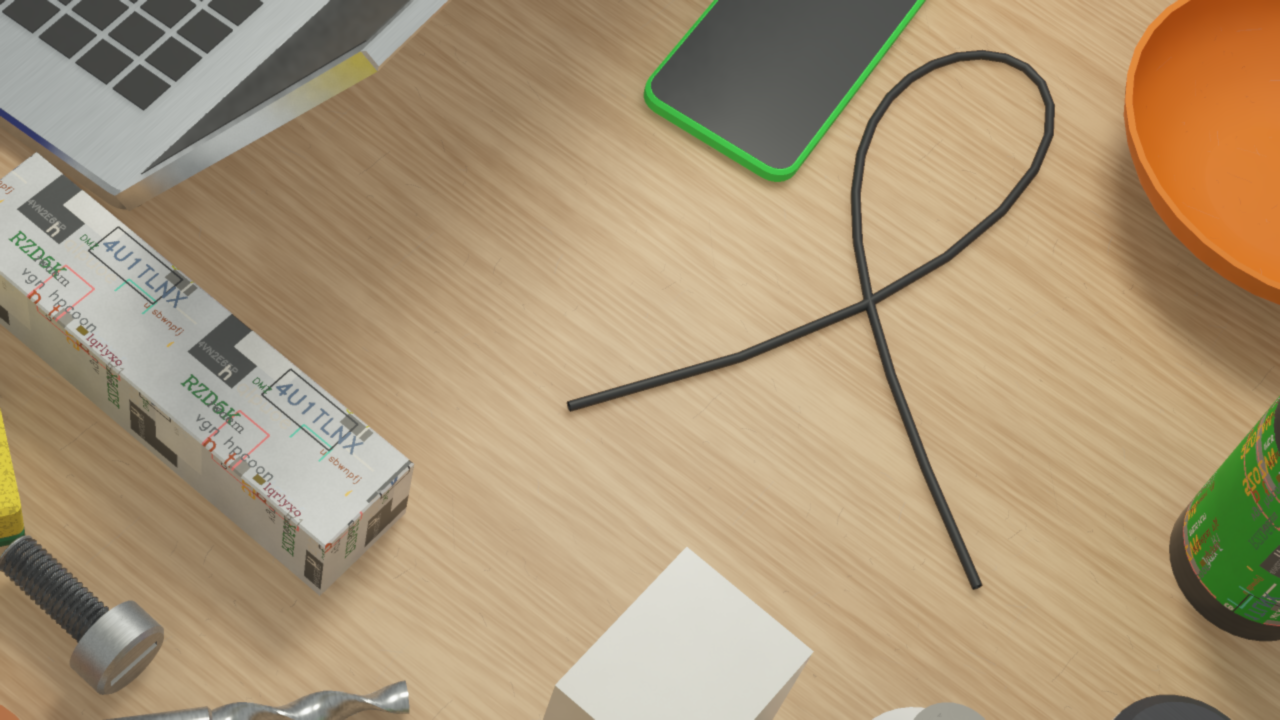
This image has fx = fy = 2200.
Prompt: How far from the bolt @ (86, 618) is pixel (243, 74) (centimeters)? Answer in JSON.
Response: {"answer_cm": 24.6}

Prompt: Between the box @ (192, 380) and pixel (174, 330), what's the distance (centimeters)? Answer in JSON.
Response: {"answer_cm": 2.2}

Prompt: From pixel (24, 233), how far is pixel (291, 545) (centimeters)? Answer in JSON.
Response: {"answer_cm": 15.1}

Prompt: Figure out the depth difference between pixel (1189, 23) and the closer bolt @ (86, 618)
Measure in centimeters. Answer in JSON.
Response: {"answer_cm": 21.2}

